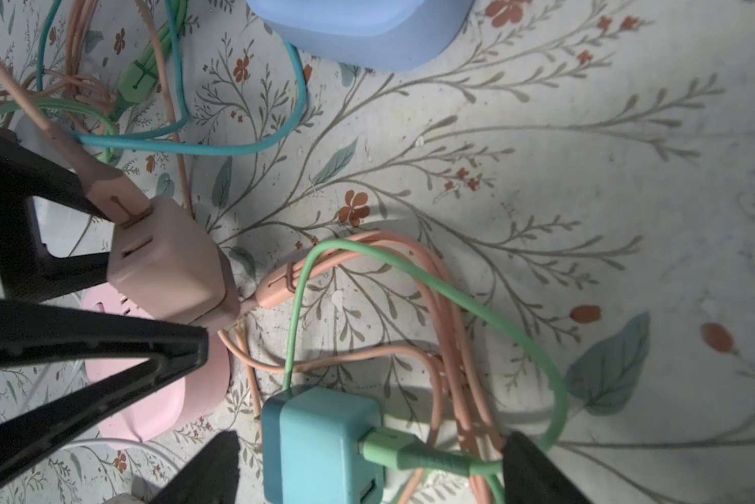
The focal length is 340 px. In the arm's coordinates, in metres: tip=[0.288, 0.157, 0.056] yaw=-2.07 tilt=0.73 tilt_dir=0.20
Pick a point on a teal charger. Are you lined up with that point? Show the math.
Teal charger: at (317, 460)
Going straight down, the gripper lands at: (427, 398)
Offset right in the image ≈ -0.032 m
Offset up in the image ≈ -0.018 m
Image right, in the arm's axes = (cos(yaw), sin(yaw)) = (cos(-2.07), sin(-2.07)) = (-0.479, -0.878)
Image up, in the arm's axes = (-sin(yaw), cos(yaw)) = (0.878, -0.479)
Move = offset right * image right + offset up * image up = -0.032 * (-0.479, -0.878) + (-0.018) * (0.878, -0.479) = (0.000, 0.037) m
Goal = tip + move = (0.288, 0.157) + (0.000, 0.037) = (0.288, 0.194) m
Distance to move = sqrt(0.000^2 + 0.037^2) = 0.037 m
Lined up (within 0.02 m)? 0.037 >= 0.02, so no
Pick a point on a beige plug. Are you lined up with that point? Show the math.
Beige plug: at (169, 258)
Going straight down, the gripper lands at: (427, 398)
Offset right in the image ≈ -0.077 m
Offset up in the image ≈ 0.051 m
Image right, in the arm's axes = (cos(yaw), sin(yaw)) = (cos(-2.07), sin(-2.07)) = (-0.479, -0.878)
Image up, in the arm's axes = (-sin(yaw), cos(yaw)) = (0.878, -0.479)
Move = offset right * image right + offset up * image up = -0.077 * (-0.479, -0.878) + 0.051 * (0.878, -0.479) = (0.082, 0.043) m
Goal = tip + move = (0.288, 0.157) + (0.082, 0.043) = (0.370, 0.200) m
Distance to move = sqrt(0.082^2 + 0.043^2) = 0.093 m
Lined up (within 0.02 m)? 0.093 >= 0.02, so no
